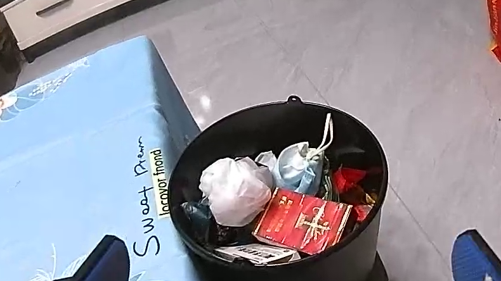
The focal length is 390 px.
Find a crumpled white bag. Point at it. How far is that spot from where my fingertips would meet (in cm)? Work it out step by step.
Where the fingertips would meet: at (297, 233), depth ≈ 12.9 cm
Crumpled white bag: at (236, 190), depth ≈ 36.0 cm
Forward = object depth - fingertip depth = 36.0 - 12.9 = 23.1 cm
Right of the fingertips ≈ -5.5 cm
Down from the fingertips ≈ 2.3 cm
Distance = √(forward² + right² + down²) = √(23.1² + (-5.5)² + 2.3²) = 23.9 cm
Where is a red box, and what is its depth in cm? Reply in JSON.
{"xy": [304, 218], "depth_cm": 36.7}
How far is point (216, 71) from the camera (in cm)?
136.5
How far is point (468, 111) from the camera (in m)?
1.01
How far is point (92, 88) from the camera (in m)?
0.59
